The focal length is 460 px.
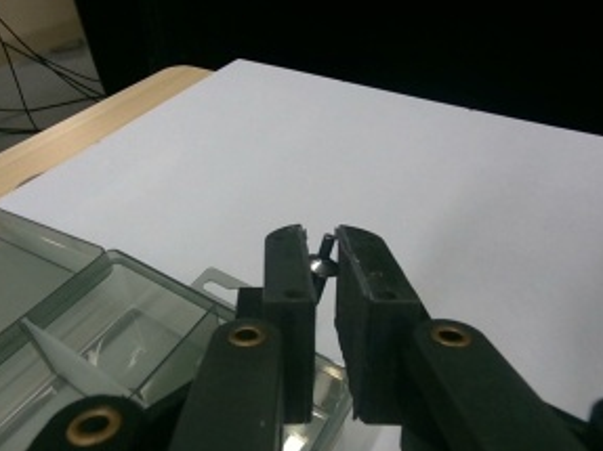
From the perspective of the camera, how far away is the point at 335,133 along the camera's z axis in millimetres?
379

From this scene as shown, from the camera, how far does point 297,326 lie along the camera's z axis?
0.065 metres

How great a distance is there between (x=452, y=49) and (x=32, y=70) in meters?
2.111

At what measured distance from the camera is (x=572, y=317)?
234 millimetres

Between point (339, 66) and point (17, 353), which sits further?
point (339, 66)

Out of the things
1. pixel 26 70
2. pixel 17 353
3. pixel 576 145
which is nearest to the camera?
pixel 17 353

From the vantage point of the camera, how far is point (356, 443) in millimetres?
186

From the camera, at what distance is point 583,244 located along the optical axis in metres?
0.276

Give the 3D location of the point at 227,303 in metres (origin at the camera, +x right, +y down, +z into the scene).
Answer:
(-0.032, 0.034, 0.197)

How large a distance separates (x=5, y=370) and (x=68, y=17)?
5.198 feet

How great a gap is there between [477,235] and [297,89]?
243 millimetres

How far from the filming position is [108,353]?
21.6 cm

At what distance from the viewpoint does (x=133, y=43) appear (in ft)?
4.099

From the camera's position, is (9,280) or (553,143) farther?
(553,143)

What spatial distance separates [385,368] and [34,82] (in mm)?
2358

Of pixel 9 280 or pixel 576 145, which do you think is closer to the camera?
pixel 9 280

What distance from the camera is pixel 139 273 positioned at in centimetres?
21.2

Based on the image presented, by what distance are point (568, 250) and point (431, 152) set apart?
12.4 centimetres

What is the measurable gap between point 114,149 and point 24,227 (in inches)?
4.73

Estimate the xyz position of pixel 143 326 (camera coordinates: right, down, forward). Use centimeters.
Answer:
(-8.0, 5.1, 22.8)

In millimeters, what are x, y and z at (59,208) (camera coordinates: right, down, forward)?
(-165, -11, 304)

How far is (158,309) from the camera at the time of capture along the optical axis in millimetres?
221

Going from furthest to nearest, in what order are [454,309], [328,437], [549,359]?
1. [454,309]
2. [549,359]
3. [328,437]
